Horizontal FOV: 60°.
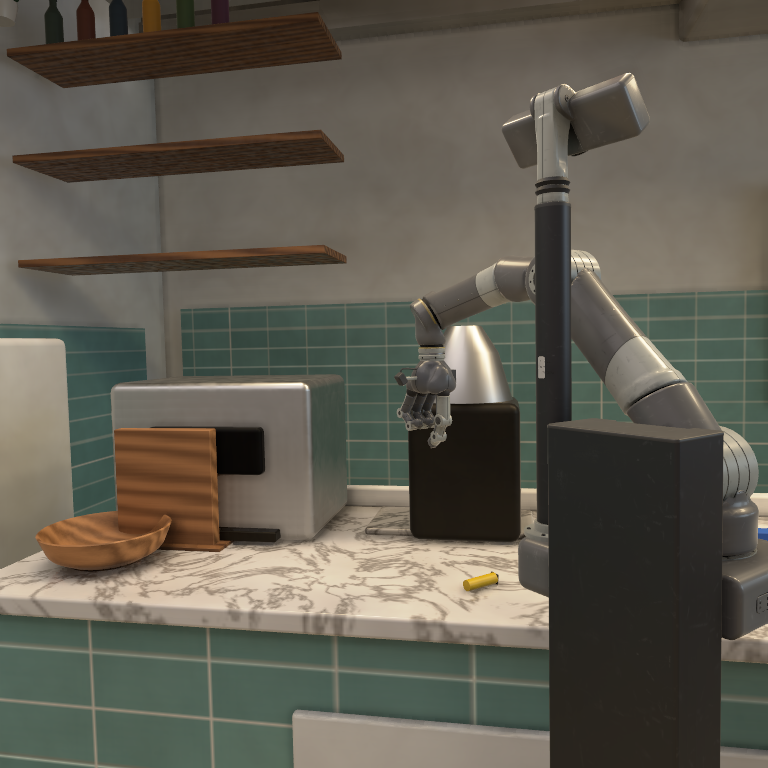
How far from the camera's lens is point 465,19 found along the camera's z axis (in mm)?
4517

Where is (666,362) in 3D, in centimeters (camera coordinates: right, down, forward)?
(41.8, -3.2, 97.8)

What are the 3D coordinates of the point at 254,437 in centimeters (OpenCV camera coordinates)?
(-37.1, 15.3, 189.4)

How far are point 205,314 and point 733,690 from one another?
441.6 centimetres

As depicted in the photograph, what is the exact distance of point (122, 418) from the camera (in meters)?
2.002

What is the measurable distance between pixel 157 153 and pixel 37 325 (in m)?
1.218

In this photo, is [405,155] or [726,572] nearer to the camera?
[726,572]

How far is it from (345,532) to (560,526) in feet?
3.999

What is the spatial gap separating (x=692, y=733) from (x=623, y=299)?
158.72 inches

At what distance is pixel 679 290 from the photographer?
176.12 inches

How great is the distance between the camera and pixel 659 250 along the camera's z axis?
4481 millimetres

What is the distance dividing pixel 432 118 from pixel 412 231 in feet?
2.631

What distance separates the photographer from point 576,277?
3.532 ft

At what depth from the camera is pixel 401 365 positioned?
4.790 metres

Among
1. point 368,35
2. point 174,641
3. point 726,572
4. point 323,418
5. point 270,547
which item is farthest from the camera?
point 368,35

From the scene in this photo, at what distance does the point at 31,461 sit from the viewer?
243.4 cm

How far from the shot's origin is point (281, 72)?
4888mm

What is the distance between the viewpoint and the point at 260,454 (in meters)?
1.901

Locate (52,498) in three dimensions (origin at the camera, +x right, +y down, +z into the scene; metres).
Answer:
(-1.275, 0.440, 2.544)

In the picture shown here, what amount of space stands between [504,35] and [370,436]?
296.4cm

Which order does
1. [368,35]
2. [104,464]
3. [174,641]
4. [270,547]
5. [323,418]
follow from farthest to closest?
1. [368,35]
2. [104,464]
3. [323,418]
4. [270,547]
5. [174,641]

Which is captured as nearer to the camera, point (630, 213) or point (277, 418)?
point (277, 418)
